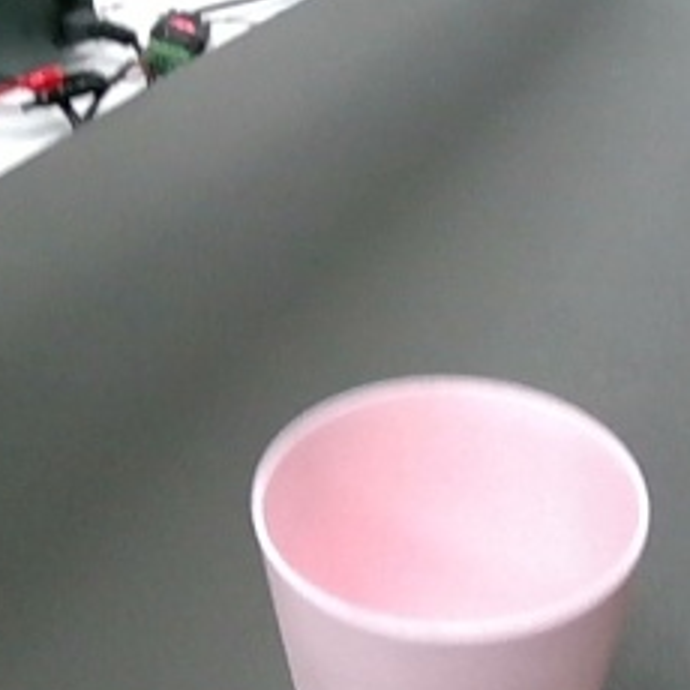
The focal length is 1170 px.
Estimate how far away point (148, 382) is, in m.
0.403
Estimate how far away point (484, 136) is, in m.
0.606
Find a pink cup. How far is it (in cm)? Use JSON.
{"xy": [451, 526], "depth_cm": 26.0}
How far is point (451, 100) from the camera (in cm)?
65.1
